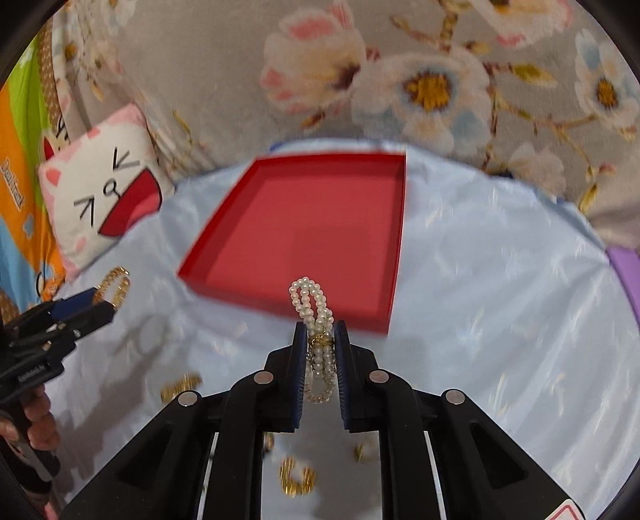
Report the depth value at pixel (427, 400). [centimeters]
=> 7 cm
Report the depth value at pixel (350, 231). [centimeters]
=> 30 cm
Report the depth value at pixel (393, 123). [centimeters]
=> 33 cm
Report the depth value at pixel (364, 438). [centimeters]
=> 16 cm
